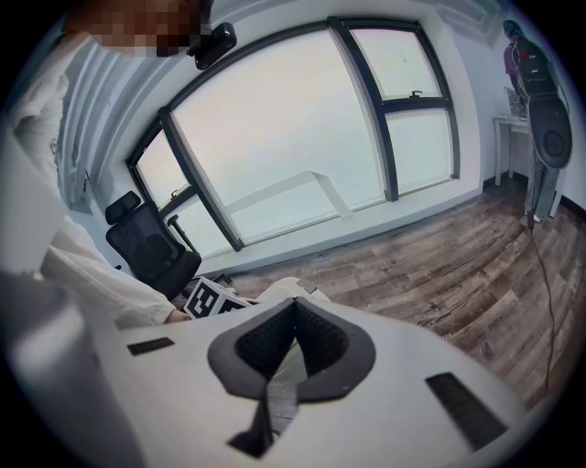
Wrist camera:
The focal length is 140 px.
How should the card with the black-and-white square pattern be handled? Hold it by the edges without bending it.
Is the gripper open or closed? The dark jaws look closed at their tips, with a gap between them further back.
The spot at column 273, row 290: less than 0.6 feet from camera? nope
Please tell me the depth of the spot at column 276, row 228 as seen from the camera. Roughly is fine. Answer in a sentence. The spot at column 276, row 228 sits about 5 feet away.
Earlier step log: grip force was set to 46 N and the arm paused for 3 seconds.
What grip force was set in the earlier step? The grip force was set to 46 N.
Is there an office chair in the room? Yes, there is.
